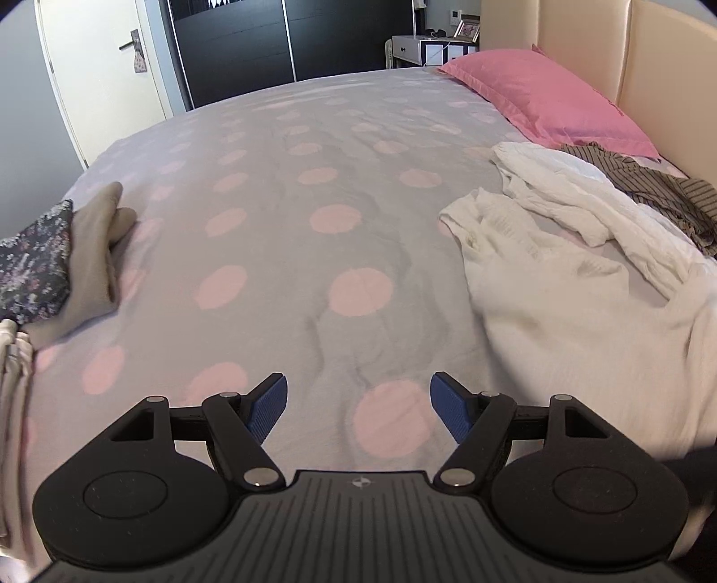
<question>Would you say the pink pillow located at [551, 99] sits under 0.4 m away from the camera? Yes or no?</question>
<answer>No</answer>
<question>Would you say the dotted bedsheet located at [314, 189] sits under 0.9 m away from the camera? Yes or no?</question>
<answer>Yes</answer>
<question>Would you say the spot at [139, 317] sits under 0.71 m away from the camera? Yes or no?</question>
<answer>Yes</answer>
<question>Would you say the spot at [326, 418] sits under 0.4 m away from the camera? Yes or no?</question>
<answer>Yes</answer>
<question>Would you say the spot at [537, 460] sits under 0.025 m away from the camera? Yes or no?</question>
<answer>No</answer>
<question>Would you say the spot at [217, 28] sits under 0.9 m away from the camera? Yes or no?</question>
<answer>No</answer>
